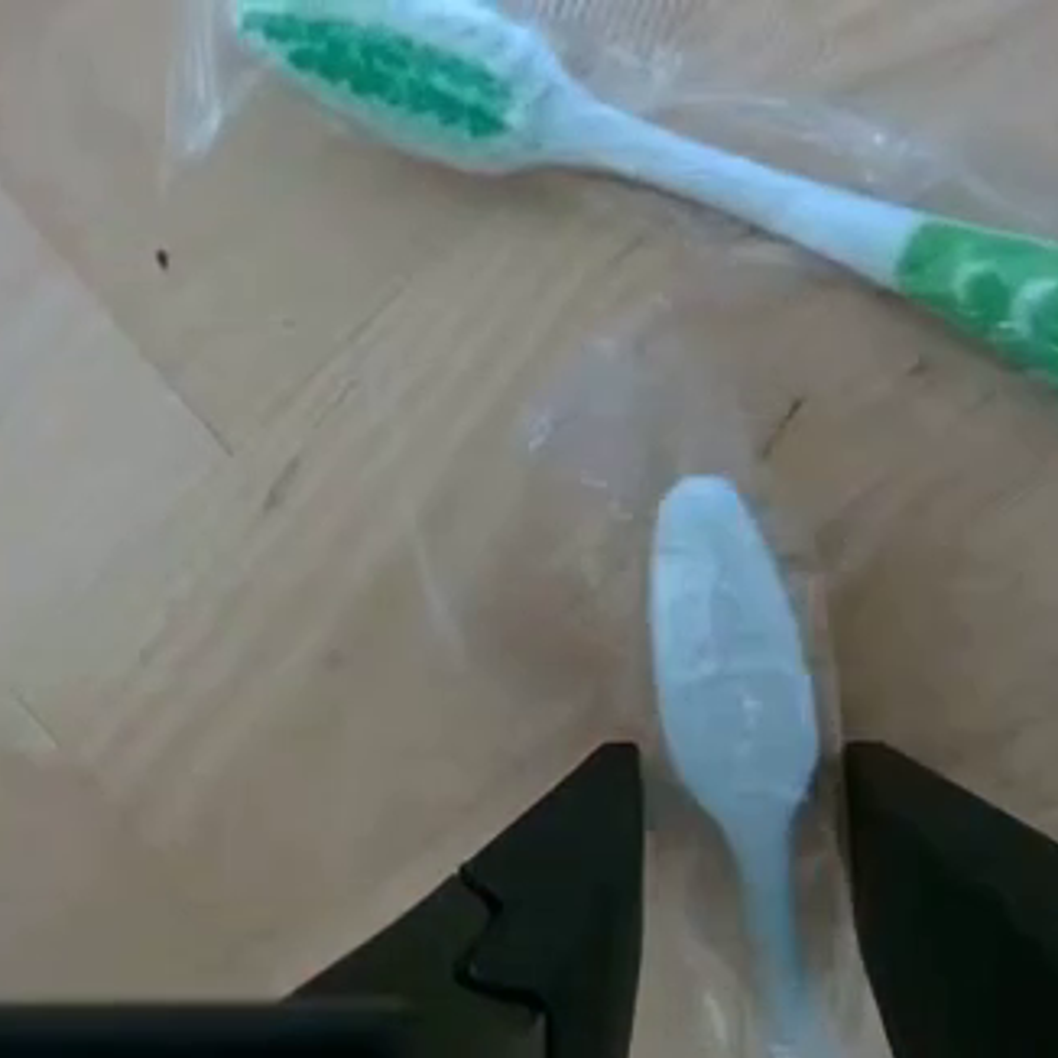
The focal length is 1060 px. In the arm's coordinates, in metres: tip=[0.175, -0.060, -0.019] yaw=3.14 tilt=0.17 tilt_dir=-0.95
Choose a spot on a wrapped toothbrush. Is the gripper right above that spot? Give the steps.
Wrapped toothbrush: at (728, 702)
Spot straight below the gripper: (738, 777)
Gap right in the picture ≈ -0.001 m
Gap up in the picture ≈ 0.011 m
Picture right, in the arm's axes = (cos(yaw), sin(yaw)) = (cos(3.14), sin(3.14)) = (-1.000, 0.002)
Picture up, in the arm's axes = (-sin(yaw), cos(yaw)) = (-0.002, -1.000)
Move = gap right × picture right + gap up × picture up = -0.001 × (-1.000, 0.002) + 0.011 × (-0.002, -1.000) = (0.001, -0.011) m
New position = tip + move = (0.175, -0.060) + (0.001, -0.011) = (0.176, -0.071) m
Length of the move = √(0.001² + (-0.011)²) = 0.011 m
Lined up (within 0.02 m)? 0.011 < 0.02, so yes
